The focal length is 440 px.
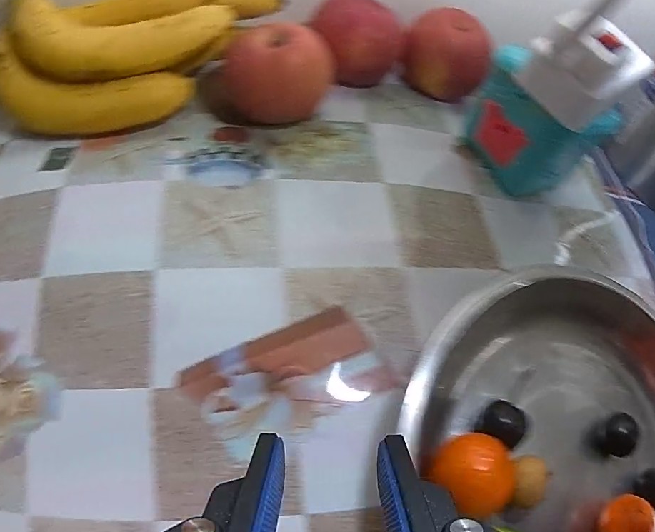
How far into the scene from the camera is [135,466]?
0.547 feet

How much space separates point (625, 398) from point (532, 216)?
0.465ft

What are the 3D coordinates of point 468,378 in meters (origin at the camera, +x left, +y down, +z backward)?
(-0.072, 0.056, -0.210)

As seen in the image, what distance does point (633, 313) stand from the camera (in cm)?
22.7

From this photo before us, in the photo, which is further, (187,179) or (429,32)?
(429,32)

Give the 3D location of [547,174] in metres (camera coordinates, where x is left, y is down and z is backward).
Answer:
(-0.151, -0.068, -0.274)

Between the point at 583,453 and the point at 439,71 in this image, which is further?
the point at 439,71

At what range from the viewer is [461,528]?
0.068m

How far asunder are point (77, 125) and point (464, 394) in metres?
0.285

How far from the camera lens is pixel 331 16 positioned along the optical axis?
290 millimetres

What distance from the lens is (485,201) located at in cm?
28.6

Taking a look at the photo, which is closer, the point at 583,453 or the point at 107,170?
the point at 583,453

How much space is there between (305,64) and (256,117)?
47 mm

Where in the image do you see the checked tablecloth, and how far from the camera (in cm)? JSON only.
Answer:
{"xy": [105, 321], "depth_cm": 19.7}

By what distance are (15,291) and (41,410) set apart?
0.069 meters

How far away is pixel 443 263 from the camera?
0.815 feet

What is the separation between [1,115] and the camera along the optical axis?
26.8cm

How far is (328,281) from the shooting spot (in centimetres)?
22.9
